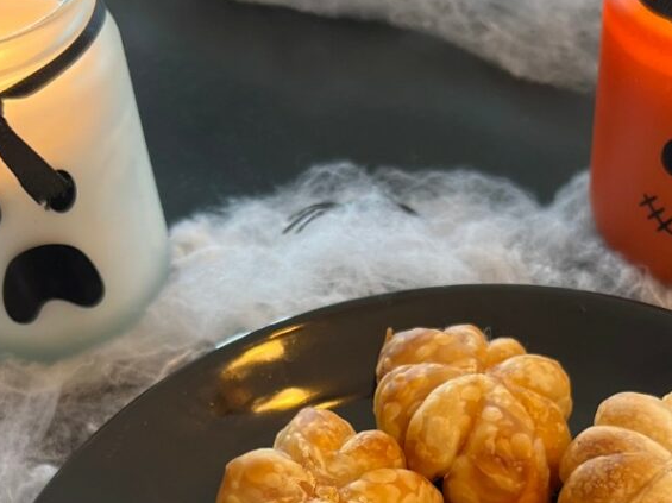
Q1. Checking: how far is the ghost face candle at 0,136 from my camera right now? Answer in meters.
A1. Approx. 0.50 meters.

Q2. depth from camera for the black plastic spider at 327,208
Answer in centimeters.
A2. Approx. 61 centimeters.

